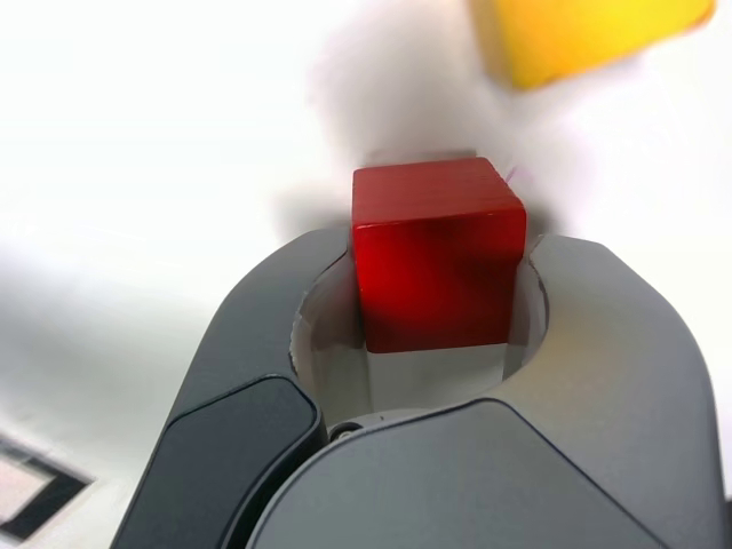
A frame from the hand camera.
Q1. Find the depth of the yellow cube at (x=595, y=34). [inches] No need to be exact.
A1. 4 in

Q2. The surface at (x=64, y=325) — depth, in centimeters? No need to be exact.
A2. 19 cm

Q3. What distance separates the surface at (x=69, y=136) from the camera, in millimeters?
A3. 150 mm

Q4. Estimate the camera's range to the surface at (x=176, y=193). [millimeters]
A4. 159 mm

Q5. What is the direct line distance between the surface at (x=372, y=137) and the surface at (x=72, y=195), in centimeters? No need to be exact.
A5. 11 cm

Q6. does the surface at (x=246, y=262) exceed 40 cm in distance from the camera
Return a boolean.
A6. false

